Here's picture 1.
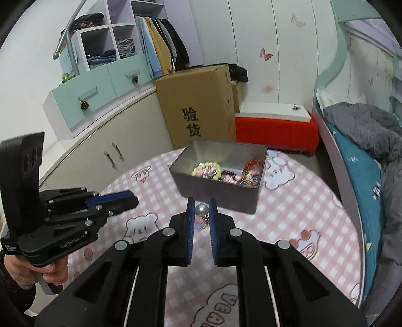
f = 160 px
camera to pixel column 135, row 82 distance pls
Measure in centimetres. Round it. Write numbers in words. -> Eighty-eight centimetres.
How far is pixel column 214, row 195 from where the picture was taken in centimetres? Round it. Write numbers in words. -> Twenty-four centimetres.
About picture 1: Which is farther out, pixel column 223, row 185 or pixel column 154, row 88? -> Pixel column 154, row 88.
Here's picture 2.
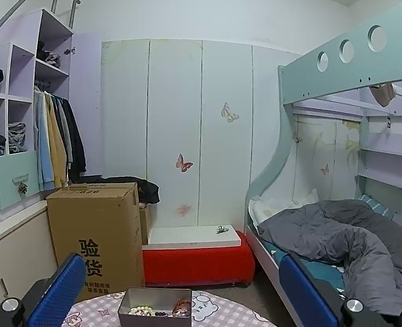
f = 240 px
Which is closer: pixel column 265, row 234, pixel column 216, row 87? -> Pixel column 265, row 234.
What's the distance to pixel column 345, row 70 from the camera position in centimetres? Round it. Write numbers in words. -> Ninety-eight centimetres.
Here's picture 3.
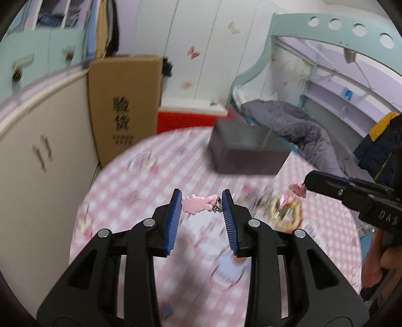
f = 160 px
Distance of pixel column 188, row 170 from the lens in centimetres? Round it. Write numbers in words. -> Twenty-seven centimetres.
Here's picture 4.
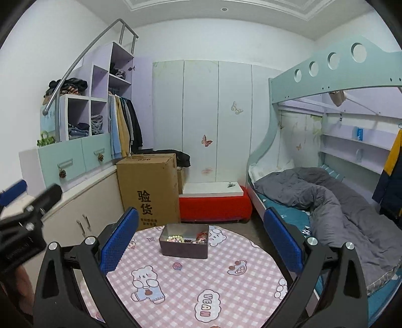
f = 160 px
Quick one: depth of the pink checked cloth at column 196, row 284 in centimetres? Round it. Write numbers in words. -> Thirty-two centimetres.
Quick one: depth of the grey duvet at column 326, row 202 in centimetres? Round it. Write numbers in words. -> Seventy-six centimetres.
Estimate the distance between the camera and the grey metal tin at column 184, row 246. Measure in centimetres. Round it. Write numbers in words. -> Forty centimetres.
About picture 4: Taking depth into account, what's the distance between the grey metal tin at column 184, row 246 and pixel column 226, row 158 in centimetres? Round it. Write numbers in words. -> One hundred forty-eight centimetres.
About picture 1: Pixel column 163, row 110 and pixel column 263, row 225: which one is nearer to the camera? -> Pixel column 263, row 225.
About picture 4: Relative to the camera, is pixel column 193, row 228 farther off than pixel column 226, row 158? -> No.
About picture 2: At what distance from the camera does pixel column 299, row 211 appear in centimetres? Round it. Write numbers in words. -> One hundred sixty-three centimetres.
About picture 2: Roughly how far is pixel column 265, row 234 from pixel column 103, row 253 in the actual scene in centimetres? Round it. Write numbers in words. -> One hundred one centimetres.
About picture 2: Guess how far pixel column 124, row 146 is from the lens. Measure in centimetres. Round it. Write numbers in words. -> One hundred seventy-three centimetres.
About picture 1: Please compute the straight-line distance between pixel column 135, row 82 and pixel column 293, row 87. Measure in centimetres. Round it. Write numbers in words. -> One hundred thirty-eight centimetres.
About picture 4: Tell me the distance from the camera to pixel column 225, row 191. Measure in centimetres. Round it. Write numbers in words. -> One hundred sixty-two centimetres.
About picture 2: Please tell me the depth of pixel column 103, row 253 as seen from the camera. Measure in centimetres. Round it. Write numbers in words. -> One hundred eight centimetres.
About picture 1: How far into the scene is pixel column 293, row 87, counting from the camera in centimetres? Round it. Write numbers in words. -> One hundred sixteen centimetres.
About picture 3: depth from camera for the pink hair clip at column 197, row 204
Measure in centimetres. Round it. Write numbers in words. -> Thirteen centimetres.
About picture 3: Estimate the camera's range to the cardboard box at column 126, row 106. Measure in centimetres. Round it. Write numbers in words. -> Eighty-one centimetres.
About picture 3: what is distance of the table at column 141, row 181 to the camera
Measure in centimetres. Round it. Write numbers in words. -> Twenty-three centimetres.
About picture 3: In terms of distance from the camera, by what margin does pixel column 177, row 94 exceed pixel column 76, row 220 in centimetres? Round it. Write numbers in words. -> One hundred thirty-nine centimetres.
